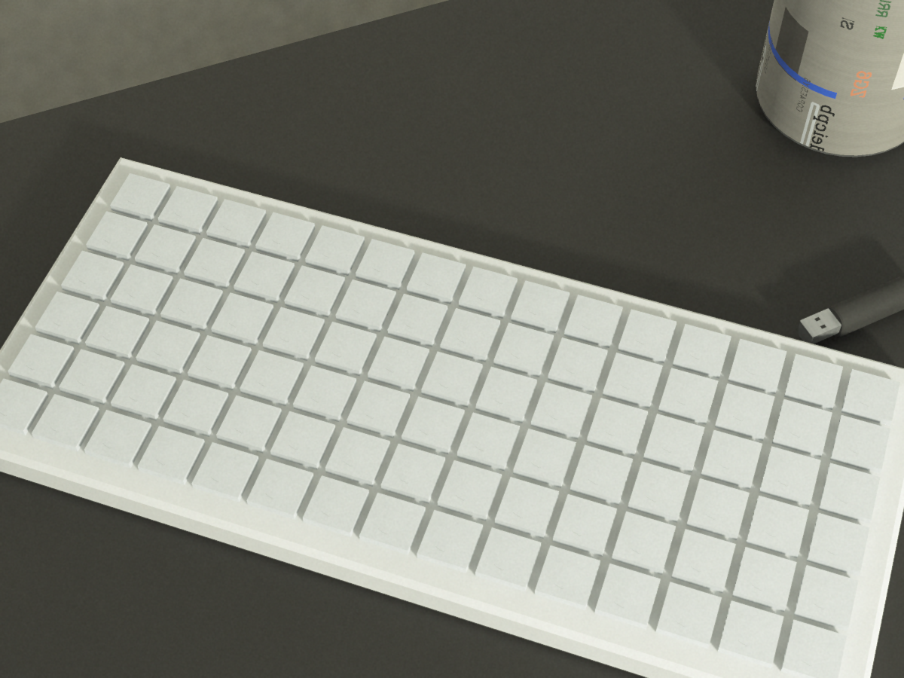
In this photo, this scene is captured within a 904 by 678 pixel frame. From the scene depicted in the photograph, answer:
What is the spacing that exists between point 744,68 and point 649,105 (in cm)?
4.4

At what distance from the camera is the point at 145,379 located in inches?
19.64

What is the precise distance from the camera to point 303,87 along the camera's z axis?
598mm

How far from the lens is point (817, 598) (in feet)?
1.485

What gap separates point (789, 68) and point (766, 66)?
1.9 centimetres

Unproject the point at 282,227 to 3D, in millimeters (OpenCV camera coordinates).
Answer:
(-61, -40, 536)

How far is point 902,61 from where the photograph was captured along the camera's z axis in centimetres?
53.0

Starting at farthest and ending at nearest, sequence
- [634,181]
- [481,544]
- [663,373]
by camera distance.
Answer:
[634,181]
[663,373]
[481,544]

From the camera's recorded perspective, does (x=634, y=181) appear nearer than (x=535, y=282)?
No

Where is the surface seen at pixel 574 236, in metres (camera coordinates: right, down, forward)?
(0.045, -0.038, 0.554)

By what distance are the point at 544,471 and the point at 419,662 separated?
7.2 centimetres

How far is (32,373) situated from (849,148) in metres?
0.309

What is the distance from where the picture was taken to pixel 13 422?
49.0 centimetres

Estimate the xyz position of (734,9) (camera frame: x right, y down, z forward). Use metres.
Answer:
(0.117, -0.137, 0.622)

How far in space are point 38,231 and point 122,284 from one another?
0.186ft

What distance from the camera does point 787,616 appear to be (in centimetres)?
45.3

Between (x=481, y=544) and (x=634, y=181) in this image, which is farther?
(x=634, y=181)

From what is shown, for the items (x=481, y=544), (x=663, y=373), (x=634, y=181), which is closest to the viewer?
(x=481, y=544)

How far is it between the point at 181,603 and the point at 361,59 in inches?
9.57

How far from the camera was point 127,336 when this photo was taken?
509 mm

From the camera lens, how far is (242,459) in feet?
1.579

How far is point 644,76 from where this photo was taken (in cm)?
60.1

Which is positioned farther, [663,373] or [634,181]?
[634,181]
